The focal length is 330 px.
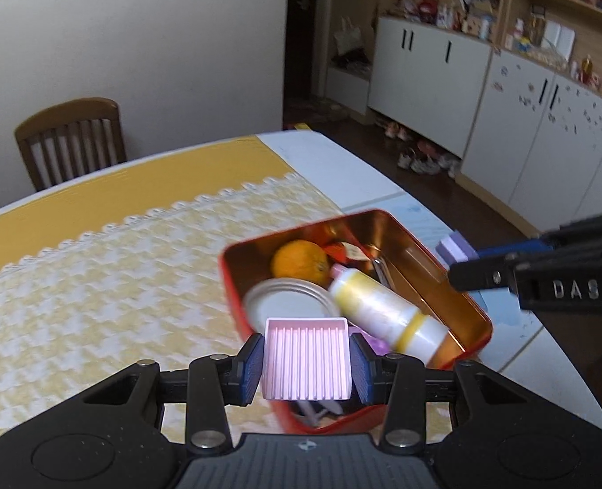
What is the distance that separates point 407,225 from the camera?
440mm

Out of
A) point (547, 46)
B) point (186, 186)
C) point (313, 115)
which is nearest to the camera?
point (186, 186)

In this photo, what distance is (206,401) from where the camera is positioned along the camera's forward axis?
7.3 cm

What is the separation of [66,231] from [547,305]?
523 millimetres

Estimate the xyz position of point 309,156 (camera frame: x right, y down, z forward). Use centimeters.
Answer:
(1.4, -15.4, 56.8)

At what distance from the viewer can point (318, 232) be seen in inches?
13.20

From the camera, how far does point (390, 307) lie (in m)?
0.265

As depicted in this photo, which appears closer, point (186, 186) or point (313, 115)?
point (186, 186)

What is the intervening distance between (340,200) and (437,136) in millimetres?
1948

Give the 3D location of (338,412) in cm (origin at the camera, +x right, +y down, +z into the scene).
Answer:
(2.8, 12.6, 22.5)

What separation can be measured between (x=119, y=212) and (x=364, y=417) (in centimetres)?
41.4

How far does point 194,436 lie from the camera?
5.9cm

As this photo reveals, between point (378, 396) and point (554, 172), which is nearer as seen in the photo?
point (378, 396)

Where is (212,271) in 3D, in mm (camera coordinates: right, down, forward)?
(-97, 30, 355)

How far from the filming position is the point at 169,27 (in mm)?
919

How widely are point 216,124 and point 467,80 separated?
4.971ft

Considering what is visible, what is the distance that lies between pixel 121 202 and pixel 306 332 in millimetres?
416

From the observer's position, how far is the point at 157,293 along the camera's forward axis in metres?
0.327

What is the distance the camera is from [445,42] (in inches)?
66.40

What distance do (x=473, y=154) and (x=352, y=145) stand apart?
35.04 inches

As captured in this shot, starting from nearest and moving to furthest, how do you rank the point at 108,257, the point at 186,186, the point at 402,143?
the point at 108,257 < the point at 186,186 < the point at 402,143

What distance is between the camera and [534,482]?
37 mm

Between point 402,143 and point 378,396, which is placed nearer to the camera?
point 378,396
